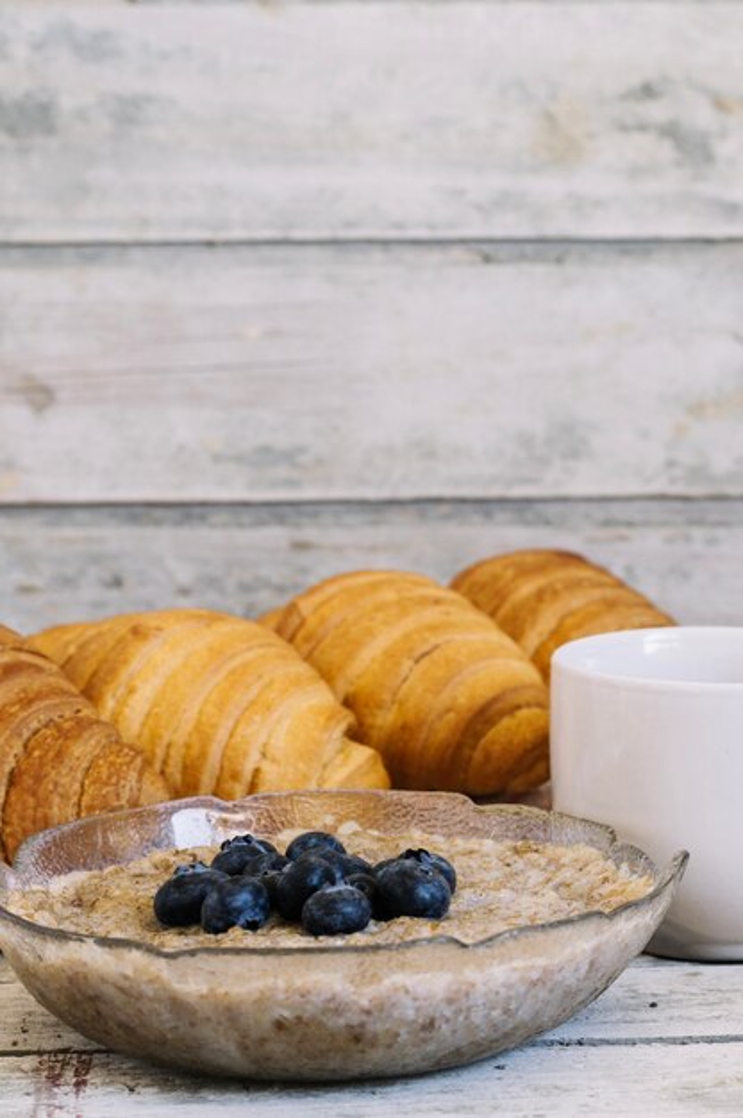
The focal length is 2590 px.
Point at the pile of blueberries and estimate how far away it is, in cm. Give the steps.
Pixel: (304, 888)
Edge pixels: (158, 892), (454, 884)
Size in the image = sqrt((454 - 158)^2 + (892 - 884)^2) = 296 px
True size: about 7.0 cm
Depth = focal length * true size / size in the image = 2590 * 7.0 / 296 = 61.2 cm
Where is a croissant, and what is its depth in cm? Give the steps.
Pixel: (215, 702)
Edge pixels: (40, 634), (386, 774)
Size in the image = sqrt((386 - 40)^2 + (774 - 634)^2) = 373 px
True size: about 11.4 cm
Depth = focal length * true size / size in the image = 2590 * 11.4 / 373 = 79.2 cm
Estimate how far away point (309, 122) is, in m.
1.073
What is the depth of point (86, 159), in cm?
107.1
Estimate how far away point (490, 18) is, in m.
1.070
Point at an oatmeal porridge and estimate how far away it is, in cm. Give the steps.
Pixel: (470, 909)
Edge pixels: (9, 904), (647, 877)
Size in the image = sqrt((647 - 9)^2 + (904 - 877)^2) = 639 px
True size: about 15.7 cm
Depth = focal length * true size / size in the image = 2590 * 15.7 / 639 = 63.6 cm
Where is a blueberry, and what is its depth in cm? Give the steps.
Pixel: (413, 890)
Edge pixels: (377, 876), (449, 904)
Size in the image = sqrt((449 - 377)^2 + (904 - 876)^2) = 77 px
True size: about 1.8 cm
Depth = focal length * true size / size in the image = 2590 * 1.8 / 77 = 60.5 cm
